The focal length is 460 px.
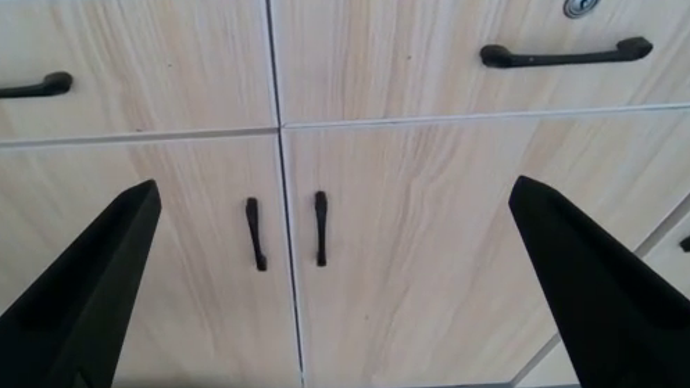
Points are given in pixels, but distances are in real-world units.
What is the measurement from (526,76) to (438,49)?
0.308 ft

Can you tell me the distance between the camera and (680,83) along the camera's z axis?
0.457 metres

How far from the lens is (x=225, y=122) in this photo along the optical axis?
1.287 ft

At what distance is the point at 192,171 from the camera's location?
43.5 centimetres

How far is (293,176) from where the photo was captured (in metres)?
0.462

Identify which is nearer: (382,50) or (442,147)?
(382,50)

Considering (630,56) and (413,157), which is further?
(413,157)

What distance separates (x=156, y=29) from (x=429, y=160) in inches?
11.30

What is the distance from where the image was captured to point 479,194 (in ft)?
1.796

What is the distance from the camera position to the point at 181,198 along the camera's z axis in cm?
46.7

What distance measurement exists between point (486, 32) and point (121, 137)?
0.315 meters

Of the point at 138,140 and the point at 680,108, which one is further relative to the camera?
the point at 680,108

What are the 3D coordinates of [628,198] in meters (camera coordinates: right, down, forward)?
(0.346, 0.007, 0.593)

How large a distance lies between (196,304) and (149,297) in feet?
0.235

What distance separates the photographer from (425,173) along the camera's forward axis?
0.500 meters

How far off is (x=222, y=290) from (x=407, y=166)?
0.341 meters

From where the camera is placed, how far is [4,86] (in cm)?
33.1

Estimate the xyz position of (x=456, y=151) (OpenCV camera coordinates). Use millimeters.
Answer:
(112, -42, 481)

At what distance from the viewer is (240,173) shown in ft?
1.473

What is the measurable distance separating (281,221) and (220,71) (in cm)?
21.5

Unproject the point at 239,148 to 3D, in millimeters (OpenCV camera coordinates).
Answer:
(-98, -41, 420)
